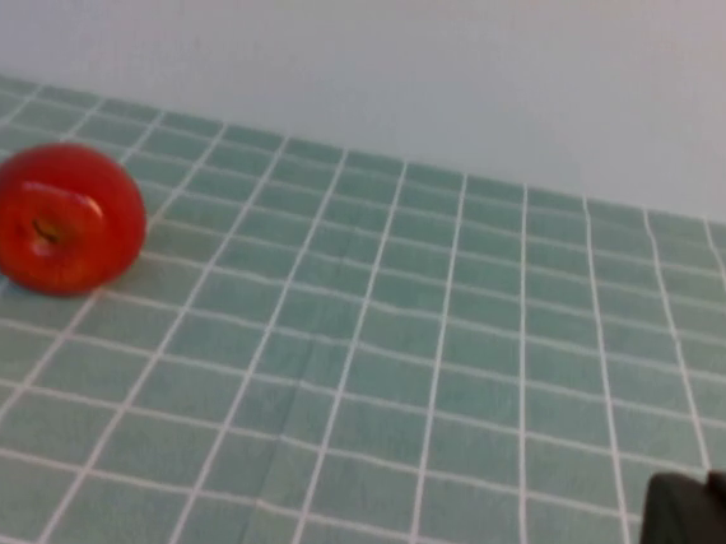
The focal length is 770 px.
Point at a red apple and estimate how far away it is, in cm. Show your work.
Pixel: (64, 217)
Edges: (68, 143), (68, 296)
Size in pixels = 296 - 143 = 153 px
True size ≈ 7.9 cm
Distance = focal length × true size / size in pixels = 770 × 7.9 / 153 = 39.8 cm
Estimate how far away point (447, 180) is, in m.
0.607
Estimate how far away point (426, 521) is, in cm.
35.4
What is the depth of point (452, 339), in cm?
45.9
